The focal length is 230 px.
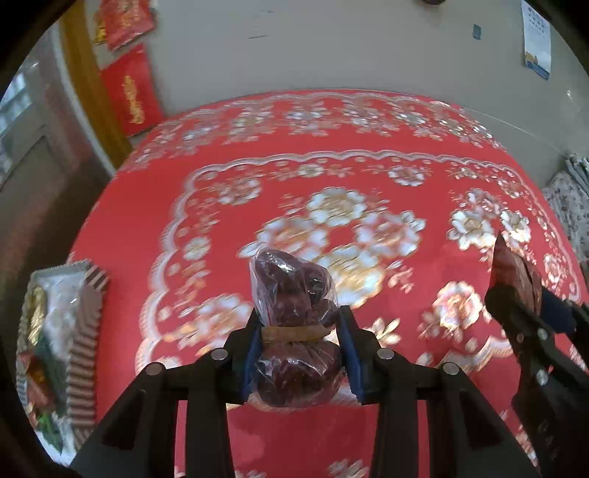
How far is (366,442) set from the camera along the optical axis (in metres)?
0.109

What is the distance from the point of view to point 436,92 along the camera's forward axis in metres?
0.410

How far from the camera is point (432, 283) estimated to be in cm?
16.9

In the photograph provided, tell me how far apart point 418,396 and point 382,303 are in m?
0.107

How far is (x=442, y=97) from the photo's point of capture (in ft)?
1.369

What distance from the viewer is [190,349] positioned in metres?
0.151

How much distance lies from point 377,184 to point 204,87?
1.623ft

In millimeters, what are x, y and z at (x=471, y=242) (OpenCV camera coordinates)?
(180, -12, 187)

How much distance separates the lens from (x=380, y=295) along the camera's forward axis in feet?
0.551

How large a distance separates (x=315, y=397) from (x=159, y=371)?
6.2cm

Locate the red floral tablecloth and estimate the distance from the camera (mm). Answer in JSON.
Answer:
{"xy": [331, 177], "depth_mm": 245}

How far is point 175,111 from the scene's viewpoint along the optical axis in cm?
44.7

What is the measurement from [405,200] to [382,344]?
0.506ft

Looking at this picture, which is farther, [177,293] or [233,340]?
[177,293]

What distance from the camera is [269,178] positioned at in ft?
0.821

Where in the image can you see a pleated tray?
(88, 316)

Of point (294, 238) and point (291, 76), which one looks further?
point (291, 76)

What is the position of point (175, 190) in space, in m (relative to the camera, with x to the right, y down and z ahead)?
(-0.164, -0.083, 0.257)

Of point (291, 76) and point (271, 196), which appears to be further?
point (291, 76)
